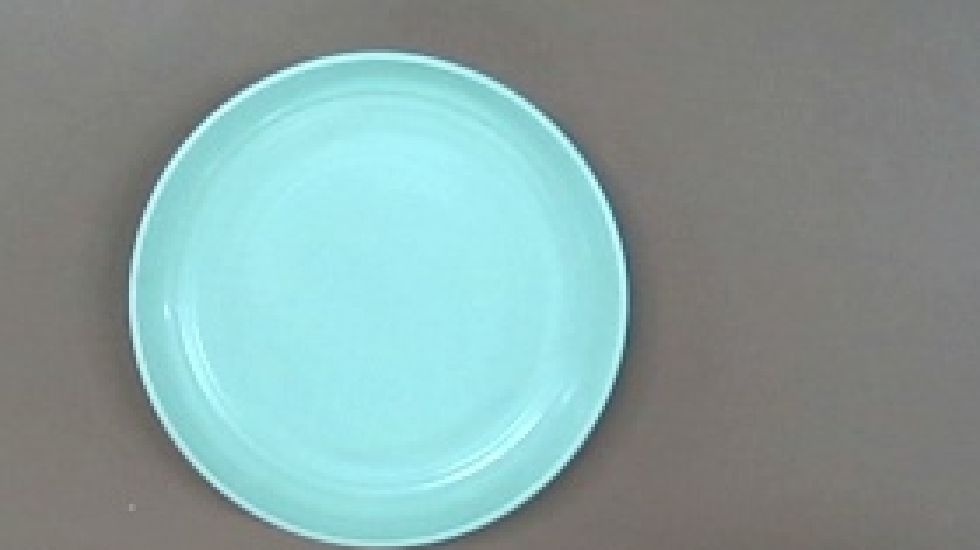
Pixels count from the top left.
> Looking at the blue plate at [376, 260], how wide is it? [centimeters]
For the blue plate at [376, 260], the width is 19.9 cm.
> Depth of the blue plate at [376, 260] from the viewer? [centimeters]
The blue plate at [376, 260] appears at a camera distance of 55.7 cm.
